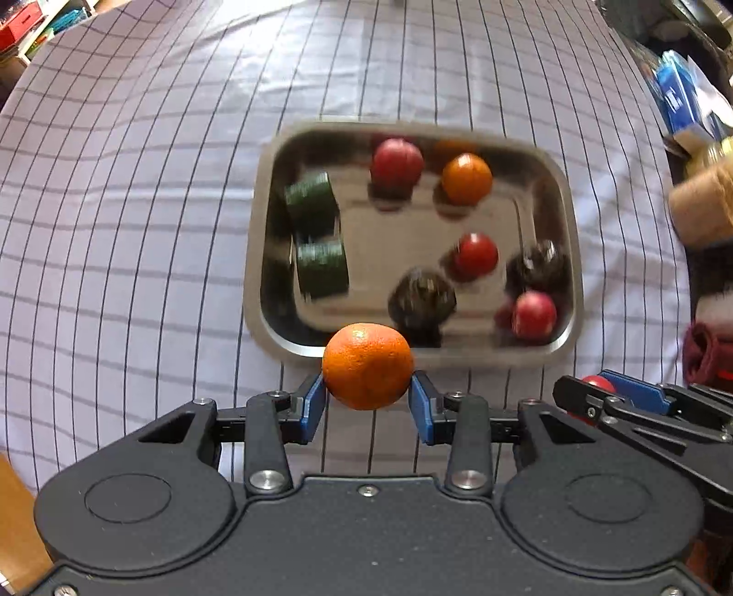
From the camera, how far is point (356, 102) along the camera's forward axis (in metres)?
0.284

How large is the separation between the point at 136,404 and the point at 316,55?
378 mm

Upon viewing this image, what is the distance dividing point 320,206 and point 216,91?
197mm

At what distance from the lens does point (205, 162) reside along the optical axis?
0.261 meters

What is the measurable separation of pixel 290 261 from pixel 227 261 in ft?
0.170

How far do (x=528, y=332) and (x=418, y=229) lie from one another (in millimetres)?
120

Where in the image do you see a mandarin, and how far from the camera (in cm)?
[368, 366], 13.9 cm

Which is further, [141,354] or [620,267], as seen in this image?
[620,267]

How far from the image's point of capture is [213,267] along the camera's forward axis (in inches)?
9.80

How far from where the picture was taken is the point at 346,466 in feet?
0.774

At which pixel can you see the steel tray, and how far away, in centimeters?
(575,294), 24.2 centimeters

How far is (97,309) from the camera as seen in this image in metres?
0.232

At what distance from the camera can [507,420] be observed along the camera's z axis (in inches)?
3.61

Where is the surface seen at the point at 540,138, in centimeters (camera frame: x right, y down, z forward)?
(18.1, -17.2, 30.1)

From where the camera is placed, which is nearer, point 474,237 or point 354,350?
point 354,350

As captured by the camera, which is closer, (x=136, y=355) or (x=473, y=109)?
(x=136, y=355)

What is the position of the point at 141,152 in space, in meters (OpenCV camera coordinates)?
(-0.226, -0.145, 0.257)

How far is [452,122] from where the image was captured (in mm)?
291

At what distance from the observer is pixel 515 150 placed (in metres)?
0.255
